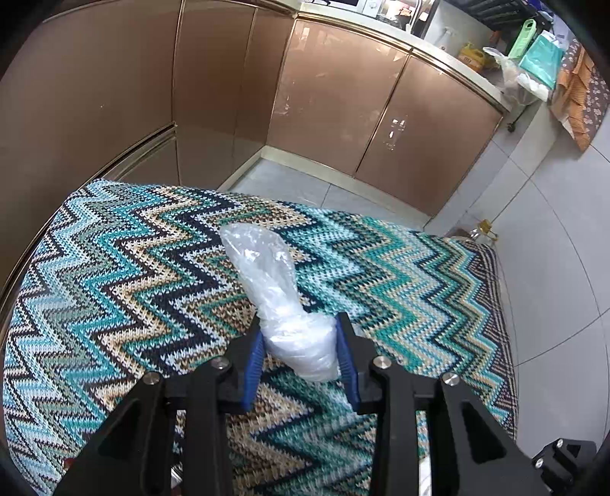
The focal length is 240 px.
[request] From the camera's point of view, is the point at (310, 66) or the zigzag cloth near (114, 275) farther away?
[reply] point at (310, 66)
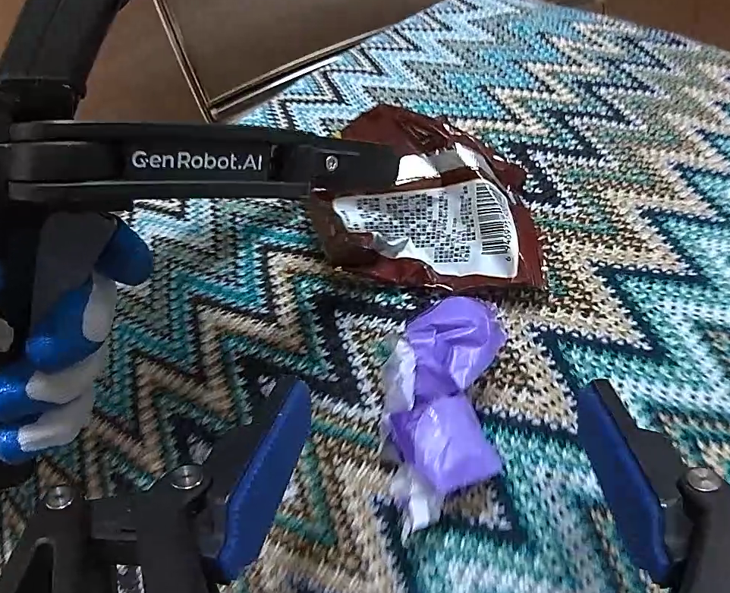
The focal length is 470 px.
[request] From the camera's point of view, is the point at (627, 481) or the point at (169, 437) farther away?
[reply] point at (169, 437)
